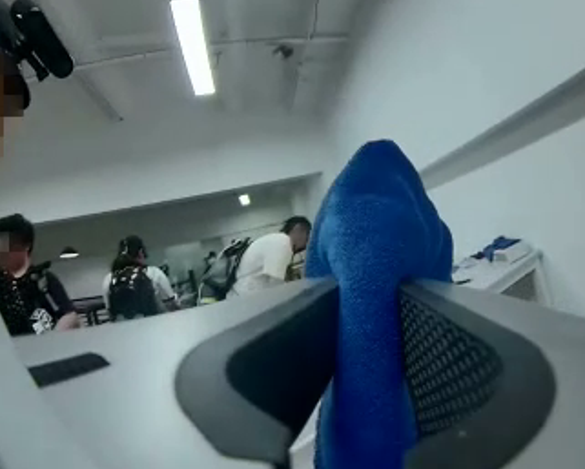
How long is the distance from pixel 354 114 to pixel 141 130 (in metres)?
2.999

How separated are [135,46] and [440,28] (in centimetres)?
298.2

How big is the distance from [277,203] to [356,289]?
17.713ft

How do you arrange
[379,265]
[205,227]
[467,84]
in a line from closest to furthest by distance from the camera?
[379,265], [467,84], [205,227]

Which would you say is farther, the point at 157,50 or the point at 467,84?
the point at 157,50

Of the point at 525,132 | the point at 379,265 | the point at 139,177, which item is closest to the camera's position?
the point at 379,265

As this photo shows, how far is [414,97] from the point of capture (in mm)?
1624

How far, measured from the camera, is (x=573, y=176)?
830 millimetres

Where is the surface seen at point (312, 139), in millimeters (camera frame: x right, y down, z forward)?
(258, -1364, 3881)

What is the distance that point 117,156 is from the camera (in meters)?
3.650

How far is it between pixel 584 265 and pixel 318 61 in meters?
3.067

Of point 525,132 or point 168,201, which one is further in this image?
point 168,201

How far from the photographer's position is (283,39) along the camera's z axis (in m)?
2.171

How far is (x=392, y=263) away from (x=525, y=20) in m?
1.379

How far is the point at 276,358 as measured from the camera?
3.50 inches

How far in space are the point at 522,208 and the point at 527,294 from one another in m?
0.553

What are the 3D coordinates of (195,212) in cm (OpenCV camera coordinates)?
(-181.5, -35.5, 533.6)

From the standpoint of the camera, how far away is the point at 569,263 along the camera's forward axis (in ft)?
3.283

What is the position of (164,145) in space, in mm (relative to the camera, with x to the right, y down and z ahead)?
(-1814, -1130, 3710)

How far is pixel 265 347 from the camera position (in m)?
0.085

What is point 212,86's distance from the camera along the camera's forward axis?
2492 mm

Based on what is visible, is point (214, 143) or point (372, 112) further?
point (214, 143)

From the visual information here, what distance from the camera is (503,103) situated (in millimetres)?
952
